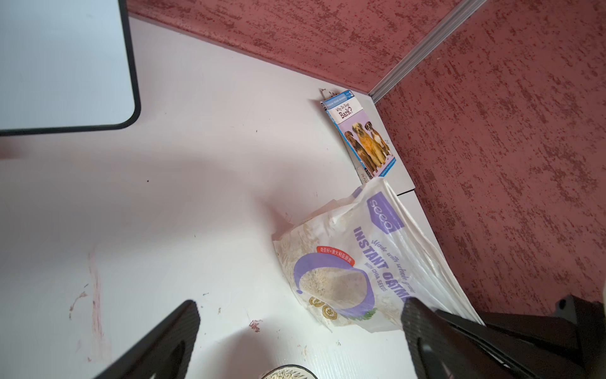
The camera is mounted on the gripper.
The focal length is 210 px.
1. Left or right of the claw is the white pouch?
Right, judging by the image.
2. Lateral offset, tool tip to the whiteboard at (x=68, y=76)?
About 197 millimeters left.
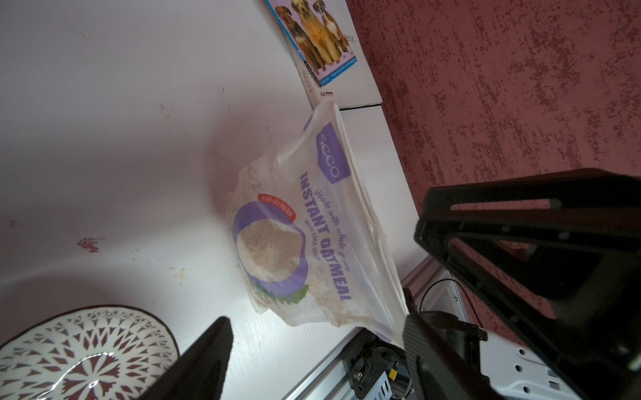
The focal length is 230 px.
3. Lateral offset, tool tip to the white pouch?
About 8 millimeters left.
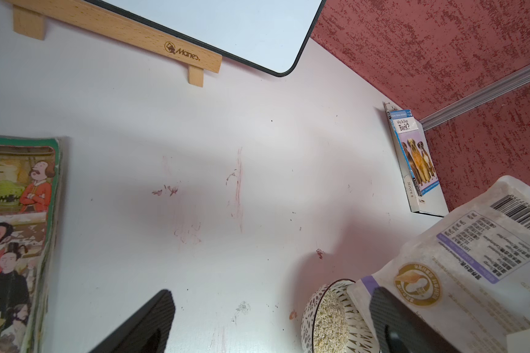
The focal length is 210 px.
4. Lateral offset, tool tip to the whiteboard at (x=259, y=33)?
About 17 millimeters left.
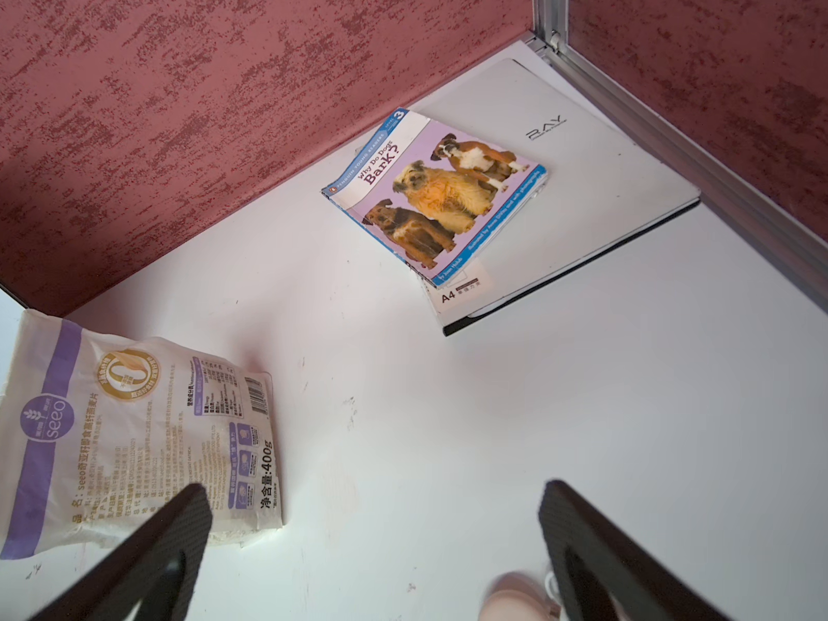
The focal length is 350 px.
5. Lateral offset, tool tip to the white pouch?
About 185 millimeters left.
